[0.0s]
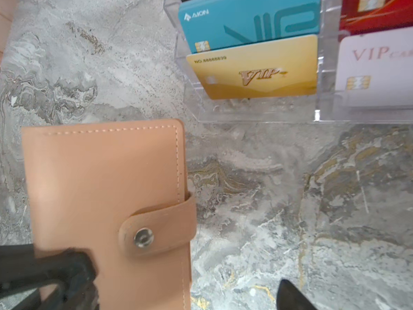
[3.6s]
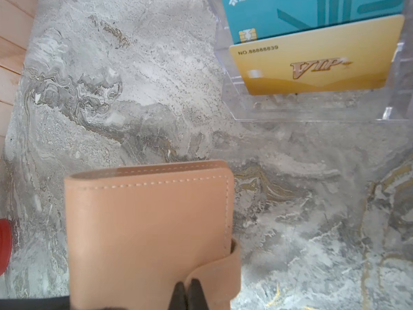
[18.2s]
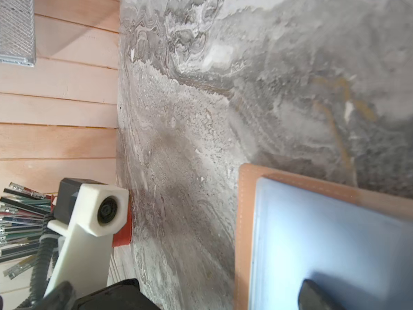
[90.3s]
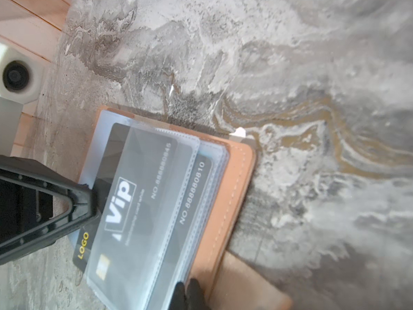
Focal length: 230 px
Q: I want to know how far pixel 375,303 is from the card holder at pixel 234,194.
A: Approximately 49 mm.
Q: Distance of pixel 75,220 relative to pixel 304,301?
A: Approximately 124 mm.
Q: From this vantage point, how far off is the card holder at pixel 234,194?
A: Approximately 94 mm.
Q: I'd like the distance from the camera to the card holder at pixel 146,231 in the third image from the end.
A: Approximately 92 mm.
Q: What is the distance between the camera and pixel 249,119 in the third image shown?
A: Approximately 140 mm.
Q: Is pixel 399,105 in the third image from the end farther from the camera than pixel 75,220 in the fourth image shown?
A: Yes.
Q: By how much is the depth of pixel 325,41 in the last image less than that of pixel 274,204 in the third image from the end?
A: 87 mm.
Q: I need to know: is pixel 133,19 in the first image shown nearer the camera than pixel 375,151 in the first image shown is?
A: No.
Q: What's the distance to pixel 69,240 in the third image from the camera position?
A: Approximately 148 mm.
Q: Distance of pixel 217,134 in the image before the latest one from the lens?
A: Approximately 167 mm.
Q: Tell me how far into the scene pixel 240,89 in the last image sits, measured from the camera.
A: Approximately 113 mm.
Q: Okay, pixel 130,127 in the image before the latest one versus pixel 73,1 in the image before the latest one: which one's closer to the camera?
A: Pixel 130,127 in the image before the latest one.
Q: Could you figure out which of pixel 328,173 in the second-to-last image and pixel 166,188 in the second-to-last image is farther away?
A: Pixel 166,188 in the second-to-last image.
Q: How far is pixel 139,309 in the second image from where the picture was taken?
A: Approximately 97 mm.
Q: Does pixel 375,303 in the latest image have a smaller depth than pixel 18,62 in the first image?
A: Yes.
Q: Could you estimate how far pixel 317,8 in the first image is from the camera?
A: Approximately 136 mm.
